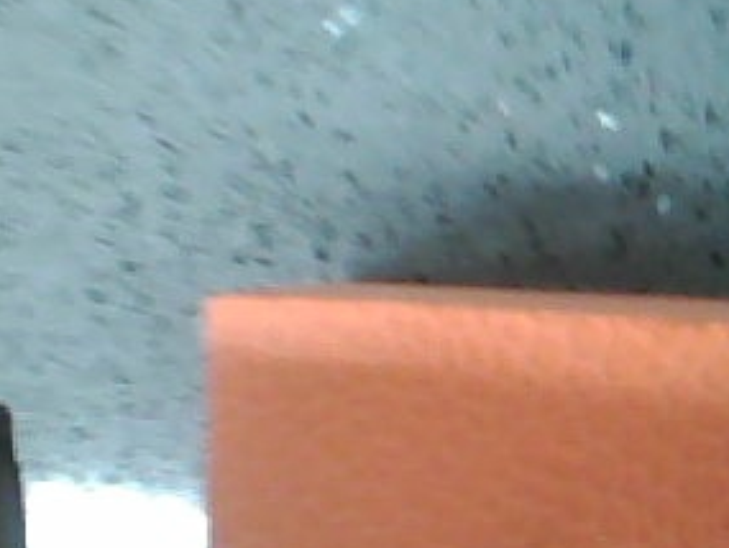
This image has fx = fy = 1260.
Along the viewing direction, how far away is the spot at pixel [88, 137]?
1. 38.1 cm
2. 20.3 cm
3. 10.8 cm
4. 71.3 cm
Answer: 2.
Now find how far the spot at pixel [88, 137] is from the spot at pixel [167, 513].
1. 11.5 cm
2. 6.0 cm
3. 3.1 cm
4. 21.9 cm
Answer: 2.
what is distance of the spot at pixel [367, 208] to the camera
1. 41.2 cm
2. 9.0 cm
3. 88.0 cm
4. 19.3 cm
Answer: 4.
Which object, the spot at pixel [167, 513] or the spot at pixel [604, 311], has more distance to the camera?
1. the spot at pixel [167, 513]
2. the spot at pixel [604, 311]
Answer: 1.
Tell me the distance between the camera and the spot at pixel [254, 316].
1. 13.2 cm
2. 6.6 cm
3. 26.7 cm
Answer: 1.
